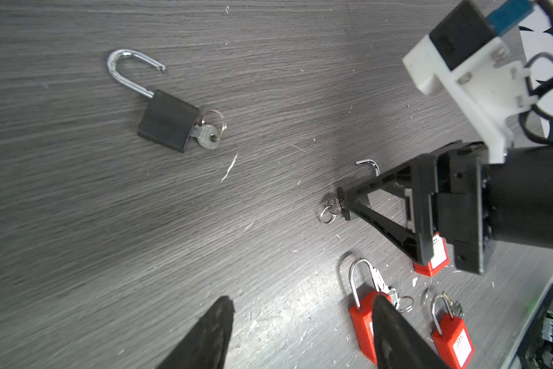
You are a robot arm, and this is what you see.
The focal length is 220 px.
**Question:** If the hand sits mid-frame, which side of it, right or left, has less room to spare because of the shackle near (129, 67)?
**Answer:** left

**Question:** Printing this photo line by line beginning at the top, would the shackle near (129, 67) start printing earlier than the key near (208, 134)?
**Answer:** yes

